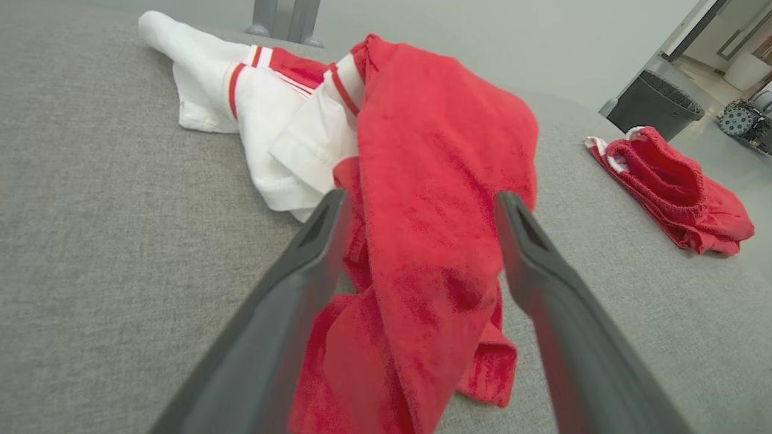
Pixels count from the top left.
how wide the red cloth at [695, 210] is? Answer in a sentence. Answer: In reality, the red cloth at [695, 210] is 6.2 cm wide.
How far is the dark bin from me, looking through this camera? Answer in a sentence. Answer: Along the camera's viewing axis, the dark bin is 112.2 cm out.
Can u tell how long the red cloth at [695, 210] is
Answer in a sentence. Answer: Along its longest axis, the red cloth at [695, 210] measures 17.3 cm.
